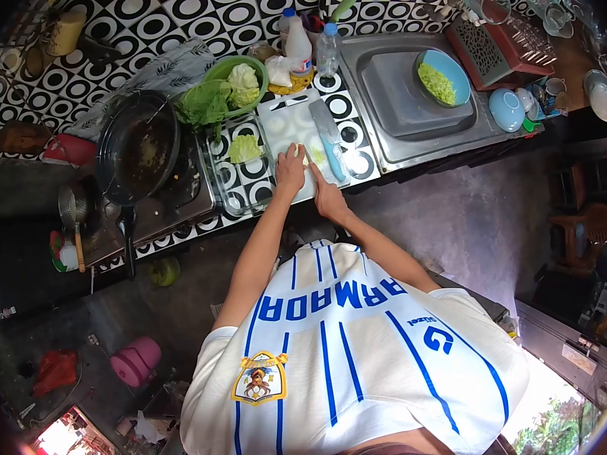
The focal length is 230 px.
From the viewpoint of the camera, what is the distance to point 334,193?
0.60 m

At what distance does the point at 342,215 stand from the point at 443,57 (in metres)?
0.63

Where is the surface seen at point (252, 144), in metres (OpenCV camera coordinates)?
(-0.155, -0.247, 0.660)

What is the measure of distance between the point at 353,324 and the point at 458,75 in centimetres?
79.3

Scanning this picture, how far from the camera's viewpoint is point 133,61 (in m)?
0.39

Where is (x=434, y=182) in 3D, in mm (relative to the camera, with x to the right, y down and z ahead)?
(967, -330, 1508)

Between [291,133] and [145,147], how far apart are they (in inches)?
17.59

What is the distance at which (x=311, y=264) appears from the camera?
0.47m

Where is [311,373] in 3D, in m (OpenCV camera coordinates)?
(0.008, 0.152, 0.208)

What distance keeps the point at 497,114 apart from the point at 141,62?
1.26 meters

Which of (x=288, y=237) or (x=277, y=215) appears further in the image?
(x=288, y=237)

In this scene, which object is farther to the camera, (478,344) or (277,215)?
(277,215)

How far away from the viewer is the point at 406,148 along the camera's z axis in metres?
0.67

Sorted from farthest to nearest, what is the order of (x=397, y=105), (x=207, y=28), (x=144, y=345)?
(x=144, y=345) > (x=397, y=105) > (x=207, y=28)

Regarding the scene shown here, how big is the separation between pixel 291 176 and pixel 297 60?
1.075 ft

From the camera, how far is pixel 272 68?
55.7cm

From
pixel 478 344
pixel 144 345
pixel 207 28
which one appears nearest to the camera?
pixel 478 344

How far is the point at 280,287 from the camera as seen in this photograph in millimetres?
405

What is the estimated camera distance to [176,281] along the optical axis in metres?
1.51

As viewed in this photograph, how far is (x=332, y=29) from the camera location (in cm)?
40.4

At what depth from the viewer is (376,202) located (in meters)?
1.51

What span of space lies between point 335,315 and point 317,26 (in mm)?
699

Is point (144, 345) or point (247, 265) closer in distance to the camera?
point (247, 265)
